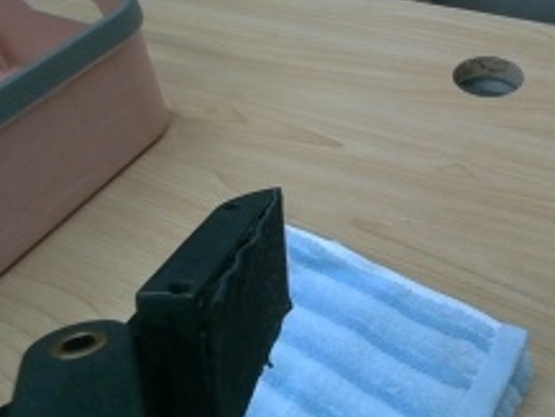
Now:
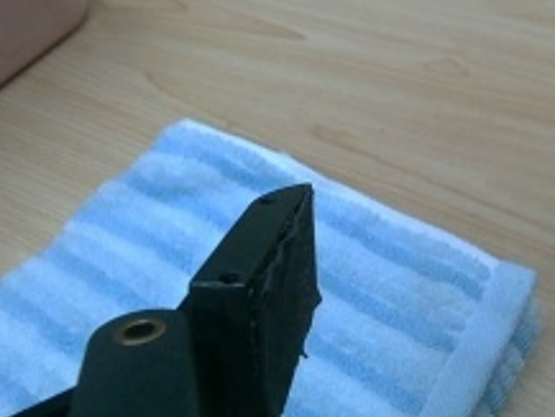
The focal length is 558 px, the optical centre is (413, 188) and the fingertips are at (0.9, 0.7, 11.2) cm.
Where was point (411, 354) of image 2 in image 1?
[439, 392]
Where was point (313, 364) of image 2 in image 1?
[367, 401]
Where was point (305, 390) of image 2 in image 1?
out of view
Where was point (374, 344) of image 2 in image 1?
[411, 385]
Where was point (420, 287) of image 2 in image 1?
[444, 343]
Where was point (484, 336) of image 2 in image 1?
[491, 377]
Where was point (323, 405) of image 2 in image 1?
out of view
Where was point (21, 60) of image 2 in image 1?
[121, 164]
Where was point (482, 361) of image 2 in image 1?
[490, 395]
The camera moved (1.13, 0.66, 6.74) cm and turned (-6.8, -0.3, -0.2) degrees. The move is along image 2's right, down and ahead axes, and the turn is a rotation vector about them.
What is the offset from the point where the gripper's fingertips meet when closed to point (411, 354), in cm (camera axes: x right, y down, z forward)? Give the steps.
In image 1: (439, 392)
Lens distortion: small
Without the rotation = (439, 392) rotated by (6.8, 0.3, 0.2) degrees = (440, 320)
Parallax in y = 320 - 354 = -34 px
Pixels from centre = 320 - 188 = 132 px
Depth = (focal length * move down - pixels from centre * move ahead) / parallax = (558 * 0.66 - 132 * 6.74) / (-34) = (368.28 - 889.68) / (-34) = -521.4 / (-34) = 15.3 cm
Right of the camera = (x - centre x) * depth / focal length = (411 - 413) * 15.3 / 558 = -0.1 cm
Down from the camera = (y - centre y) * depth / focal length = (354 - 188) * 15.3 / 558 = 4.6 cm
Offset = (right, down, depth) - fingertips = (-0.1, 4.6, 15.3) - (0.9, 0.7, 11.2) = (-1.0, 3.9, 4.1) cm
Between the fingers? no
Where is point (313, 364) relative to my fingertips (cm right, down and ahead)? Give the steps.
In image 1: (367, 401)
Lens distortion: small
Without the rotation = (367, 401) rotated by (6.8, 0.3, 0.2) degrees = (371, 328)
Parallax in x = 371 - 313 = 58 px
Pixels from centre = 371 - 413 = -42 px
Depth = (focal length * move right - pixels from centre * move ahead) / parallax = (558 * 1.13 - (-42) * 6.74) / 58 = (630.54 - (-283.08)) / 58 = 913.62 / 58 = 15.8 cm
Right of the camera = (x - centre x) * depth / focal length = (313 - 413) * 15.8 / 558 = -2.8 cm
Down from the camera = (y - centre y) * depth / focal length = (364 - 188) * 15.8 / 558 = 5.0 cm
Offset = (right, down, depth) - fingertips = (-2.8, 5.0, 15.8) - (0.9, 0.7, 11.2) = (-3.7, 4.3, 4.6) cm
Between the fingers? no
